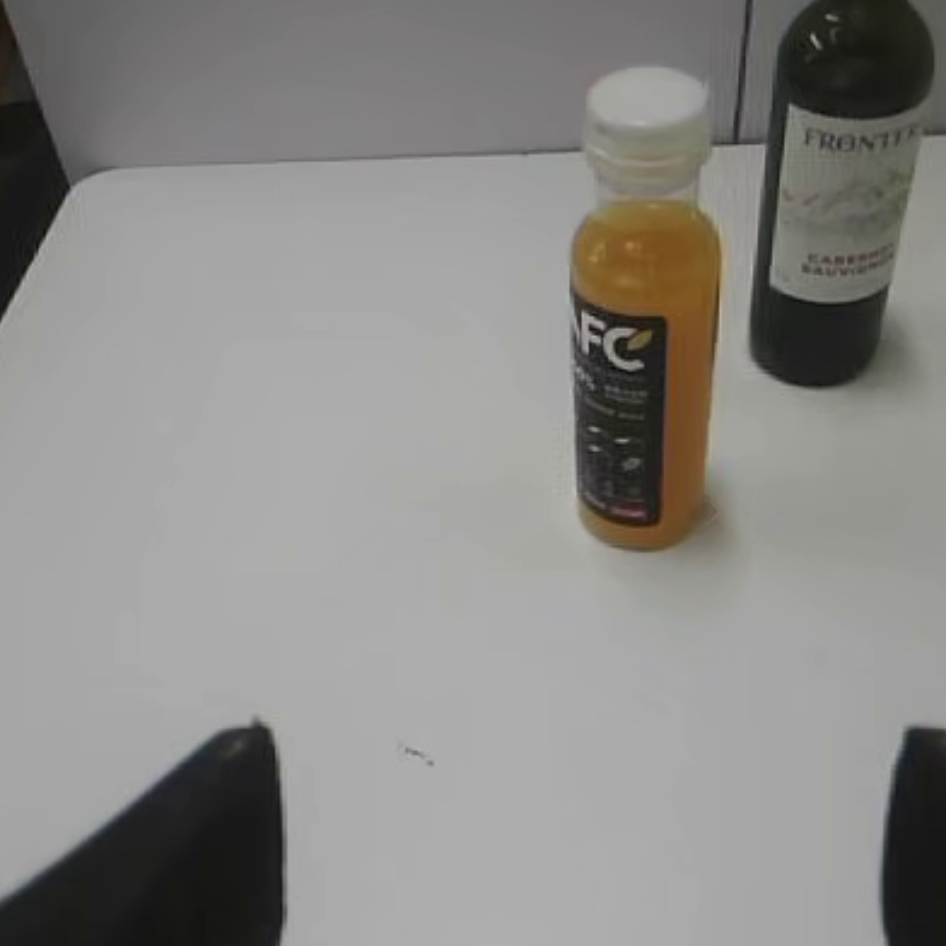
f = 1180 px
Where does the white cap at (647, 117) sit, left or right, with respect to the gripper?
Right.
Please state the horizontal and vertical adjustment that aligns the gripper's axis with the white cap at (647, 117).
Move 2.3 cm right and 5.6 cm up.
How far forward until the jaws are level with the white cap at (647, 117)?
About 26.5 cm, forward only.
